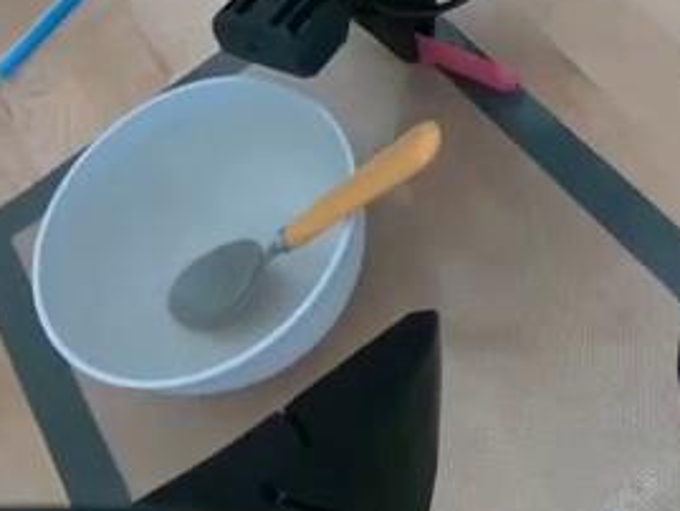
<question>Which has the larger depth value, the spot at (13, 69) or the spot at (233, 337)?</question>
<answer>The spot at (13, 69)</answer>
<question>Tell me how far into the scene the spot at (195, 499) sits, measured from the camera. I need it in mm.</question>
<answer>62mm</answer>
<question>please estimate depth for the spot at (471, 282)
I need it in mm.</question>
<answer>384mm</answer>
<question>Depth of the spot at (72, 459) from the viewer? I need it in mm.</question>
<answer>422mm</answer>
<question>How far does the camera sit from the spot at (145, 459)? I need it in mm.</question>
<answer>407mm</answer>
